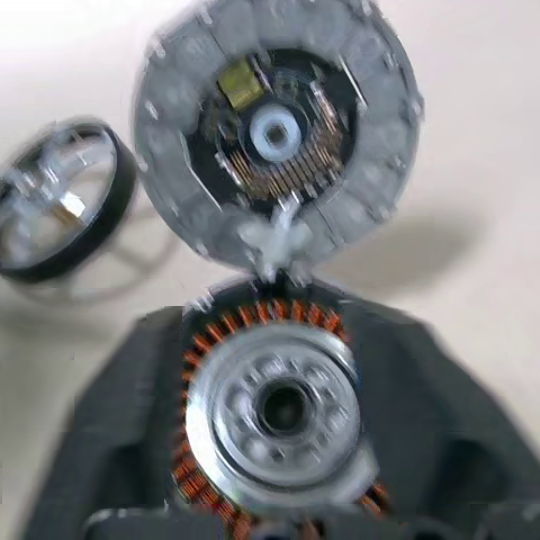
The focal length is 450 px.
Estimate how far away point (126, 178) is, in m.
0.189
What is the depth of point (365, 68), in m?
0.137
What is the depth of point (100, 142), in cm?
20.8
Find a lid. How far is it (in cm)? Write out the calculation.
Position in the image: (279, 107)
Endpoints: (135, 140), (416, 140)
Apparent size = 416 - 135 = 281 px
Actual size ~ 9.2 cm
Depth = focal length * actual size / apparent size = 450 * 9.2 / 281 = 14.7 cm
